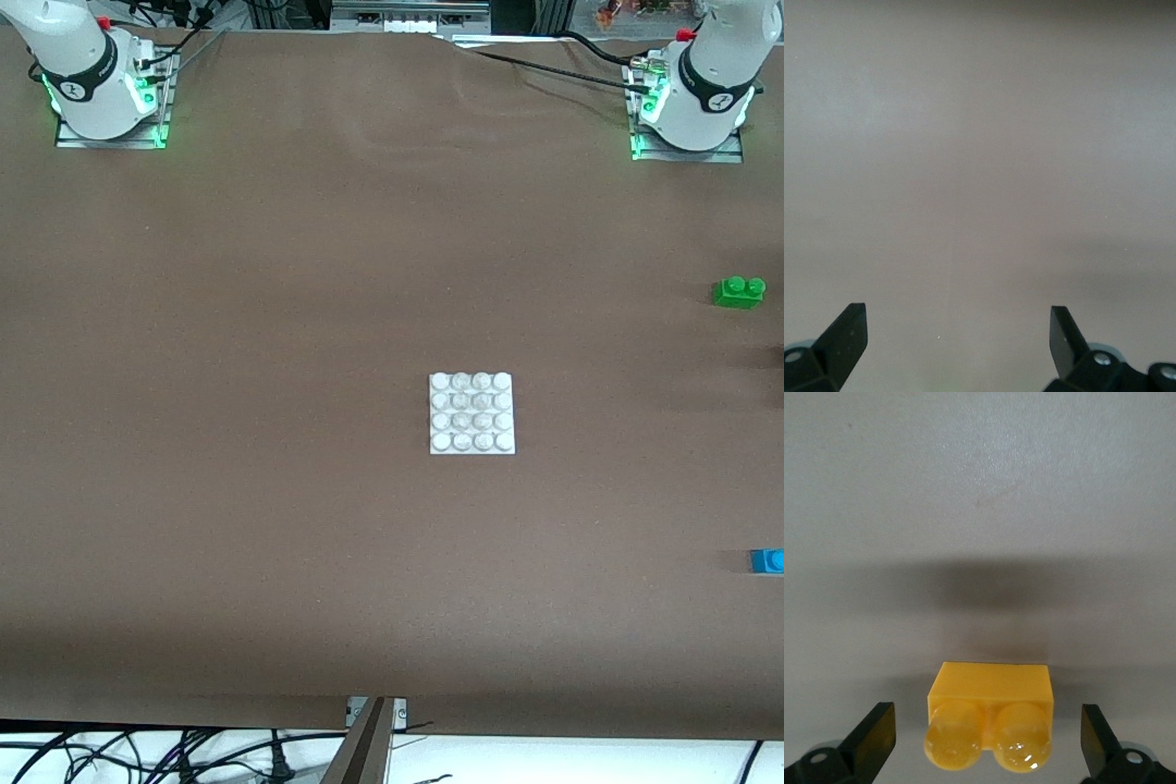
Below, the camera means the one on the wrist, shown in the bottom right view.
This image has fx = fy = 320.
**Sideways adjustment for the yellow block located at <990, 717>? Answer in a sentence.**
Laterally, the yellow block located at <990, 717> lies away from the gripper tips by 0.1 centimeters right.

